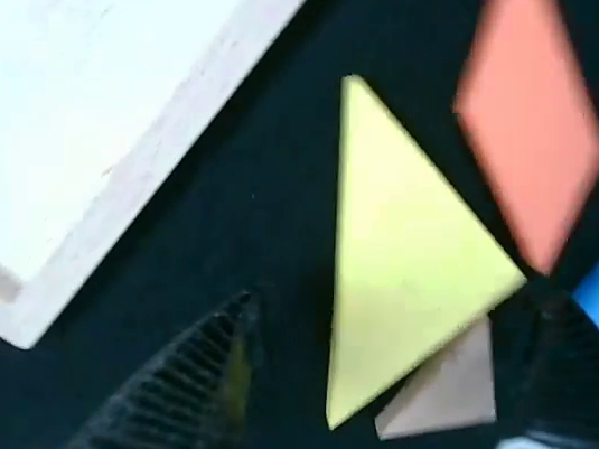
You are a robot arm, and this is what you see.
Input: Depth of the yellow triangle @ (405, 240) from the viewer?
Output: 13.0 cm.
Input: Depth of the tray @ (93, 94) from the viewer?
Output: 11.7 cm.
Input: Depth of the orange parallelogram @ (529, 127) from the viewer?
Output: 12.4 cm.
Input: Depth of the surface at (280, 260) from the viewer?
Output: 13.6 cm.
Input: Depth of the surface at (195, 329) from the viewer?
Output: 11.0 cm.
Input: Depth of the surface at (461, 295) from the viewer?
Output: 13.6 cm.
